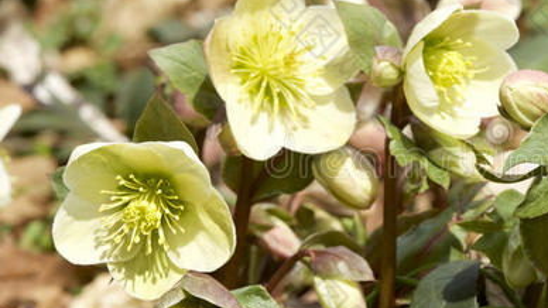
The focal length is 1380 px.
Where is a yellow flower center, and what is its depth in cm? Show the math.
Pixel: (274, 65)
Edges: (252, 17), (297, 116)
Size in the image = √((297 - 252)² + (116 - 17)²) = 109 px
Physical size ≈ 3.8 cm
Distance = focal length × physical size / size in the image = 1380 × 3.8 / 109 = 48.1 cm
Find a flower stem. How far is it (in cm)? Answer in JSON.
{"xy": [387, 266], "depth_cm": 49.3}
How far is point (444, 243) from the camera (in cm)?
55.6
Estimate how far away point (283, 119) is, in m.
0.483
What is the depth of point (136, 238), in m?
0.448
